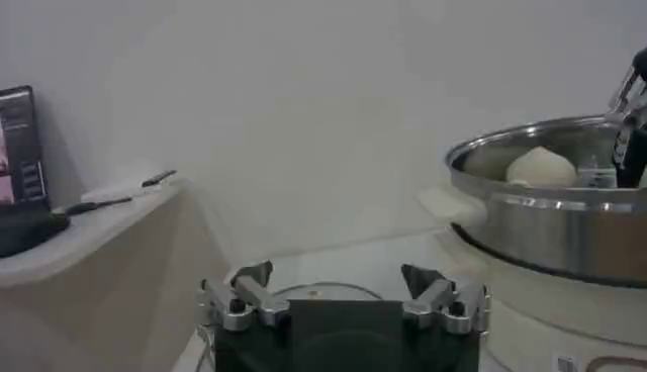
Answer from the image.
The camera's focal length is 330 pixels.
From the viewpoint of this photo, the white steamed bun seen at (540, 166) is 16 in away.
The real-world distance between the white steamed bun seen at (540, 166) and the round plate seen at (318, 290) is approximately 15 in.
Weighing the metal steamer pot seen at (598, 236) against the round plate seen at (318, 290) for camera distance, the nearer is the metal steamer pot.
